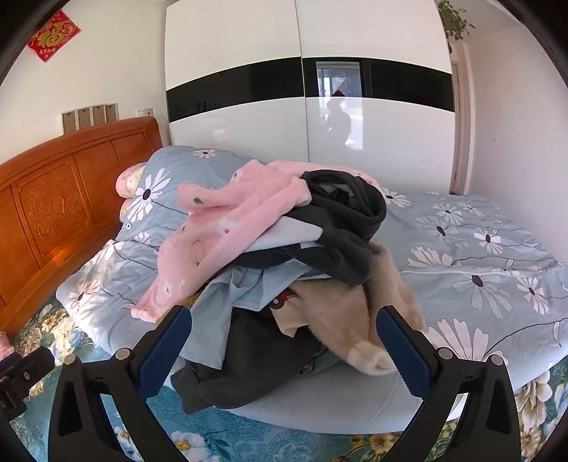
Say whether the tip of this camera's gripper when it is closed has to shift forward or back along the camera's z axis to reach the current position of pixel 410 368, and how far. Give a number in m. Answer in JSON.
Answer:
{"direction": "back", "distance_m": 0.062}

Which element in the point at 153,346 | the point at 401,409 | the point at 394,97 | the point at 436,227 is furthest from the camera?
the point at 394,97

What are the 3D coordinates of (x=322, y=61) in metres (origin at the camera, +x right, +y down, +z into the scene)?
(0.260, -1.153, 1.004)

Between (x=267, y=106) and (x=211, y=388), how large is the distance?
4.815ft

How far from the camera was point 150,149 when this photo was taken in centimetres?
111.9

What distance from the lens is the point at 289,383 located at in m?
0.286

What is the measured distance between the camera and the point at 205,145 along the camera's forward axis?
1441 millimetres

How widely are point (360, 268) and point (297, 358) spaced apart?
158mm

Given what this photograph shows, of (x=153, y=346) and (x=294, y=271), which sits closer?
(x=153, y=346)

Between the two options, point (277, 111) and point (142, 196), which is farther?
point (277, 111)

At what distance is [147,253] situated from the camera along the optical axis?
607mm

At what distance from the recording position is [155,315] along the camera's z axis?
0.378 metres

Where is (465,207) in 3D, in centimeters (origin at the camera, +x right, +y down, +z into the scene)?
(89.7, -18.3, 77.5)

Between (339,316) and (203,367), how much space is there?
8.68 inches

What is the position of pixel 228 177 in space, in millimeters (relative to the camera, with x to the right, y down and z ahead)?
(-217, -273, 849)

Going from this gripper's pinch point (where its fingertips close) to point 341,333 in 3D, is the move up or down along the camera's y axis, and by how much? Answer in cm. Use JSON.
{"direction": "down", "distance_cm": 8.3}

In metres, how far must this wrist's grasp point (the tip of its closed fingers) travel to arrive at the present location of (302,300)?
0.174

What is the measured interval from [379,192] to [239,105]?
52.73 inches

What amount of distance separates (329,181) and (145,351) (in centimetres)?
30.9

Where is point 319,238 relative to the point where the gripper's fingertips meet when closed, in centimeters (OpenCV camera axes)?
(4.5, -4.5, 13.6)

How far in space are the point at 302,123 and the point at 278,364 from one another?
4.464 ft

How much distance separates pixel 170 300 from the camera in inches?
13.50

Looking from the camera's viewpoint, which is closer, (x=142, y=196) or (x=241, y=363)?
(x=241, y=363)

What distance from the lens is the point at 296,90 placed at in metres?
1.128

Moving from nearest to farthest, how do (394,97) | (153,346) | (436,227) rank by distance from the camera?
(153,346), (436,227), (394,97)

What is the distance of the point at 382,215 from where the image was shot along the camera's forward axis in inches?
11.96

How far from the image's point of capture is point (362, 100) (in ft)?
3.593
